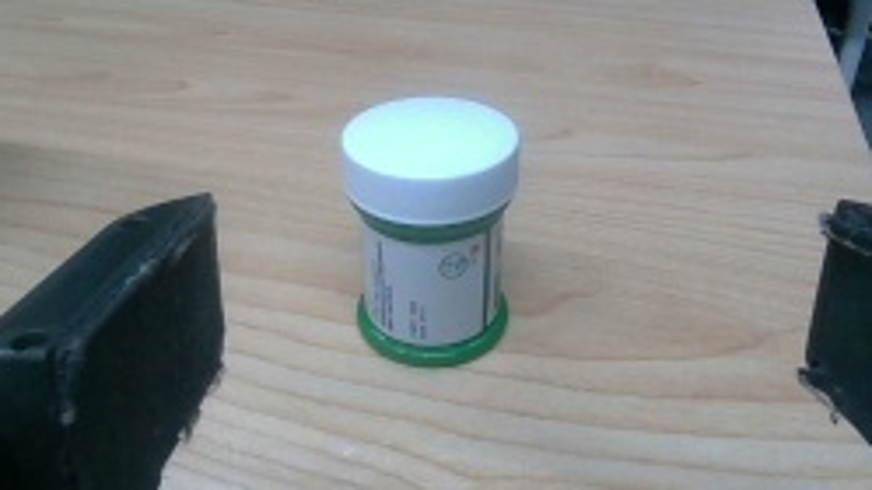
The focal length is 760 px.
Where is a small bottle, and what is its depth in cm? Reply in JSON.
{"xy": [428, 145], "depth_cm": 16.3}
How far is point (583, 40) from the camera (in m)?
0.37
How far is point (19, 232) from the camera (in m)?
0.23
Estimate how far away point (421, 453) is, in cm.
16.1
